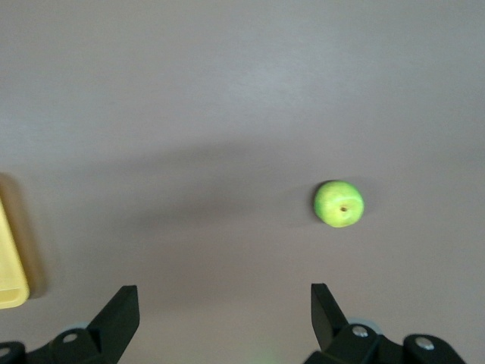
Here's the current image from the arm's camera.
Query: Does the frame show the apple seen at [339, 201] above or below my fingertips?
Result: Above
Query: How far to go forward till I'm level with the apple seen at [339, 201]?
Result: Roughly 33.1 cm
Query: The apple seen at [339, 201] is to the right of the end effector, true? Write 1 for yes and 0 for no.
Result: 1
